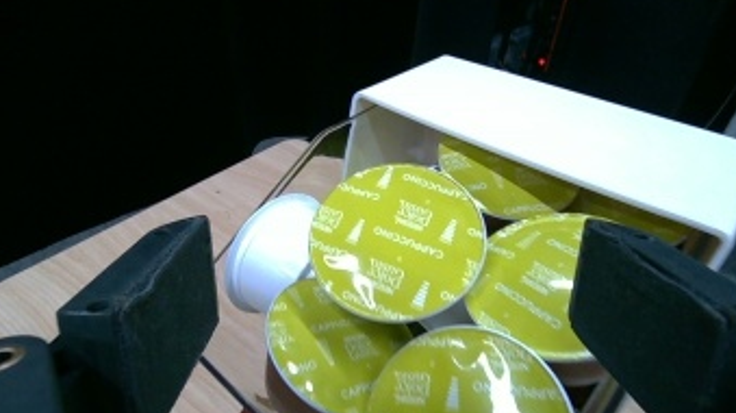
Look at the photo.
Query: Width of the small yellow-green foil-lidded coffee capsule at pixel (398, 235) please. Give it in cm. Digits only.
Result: 5.2
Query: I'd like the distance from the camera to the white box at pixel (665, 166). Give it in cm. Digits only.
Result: 15.1
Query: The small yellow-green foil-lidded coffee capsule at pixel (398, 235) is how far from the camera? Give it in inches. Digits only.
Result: 5.6
